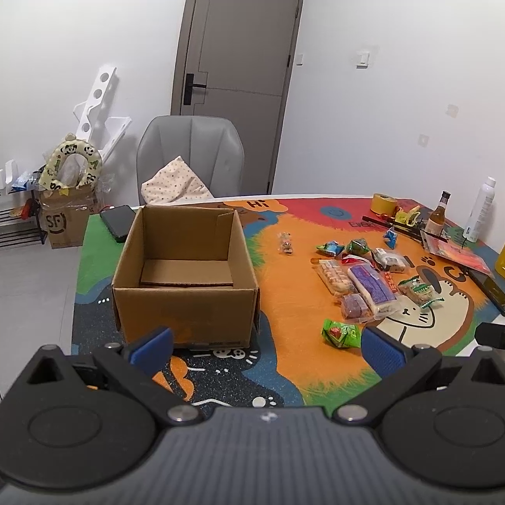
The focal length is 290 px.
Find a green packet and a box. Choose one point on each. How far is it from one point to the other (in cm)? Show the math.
Green packet: pixel (343, 335), depth: about 36.2 cm
Box: pixel (185, 276), depth: about 44.6 cm
Gap across the image: about 24.1 cm
Depth gap = 44.6 - 36.2 = 8.4 cm
Straight-line distance = sqrt(gap across the image^2 + depth gap^2) = sqrt(24.1^2 + 8.4^2) = 25.5 cm
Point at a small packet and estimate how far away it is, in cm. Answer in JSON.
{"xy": [390, 262], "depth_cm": 54.7}
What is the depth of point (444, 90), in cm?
88.3
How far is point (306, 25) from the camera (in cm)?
162.3
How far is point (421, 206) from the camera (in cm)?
106.1
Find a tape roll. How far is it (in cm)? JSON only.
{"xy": [383, 204], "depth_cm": 82.6}
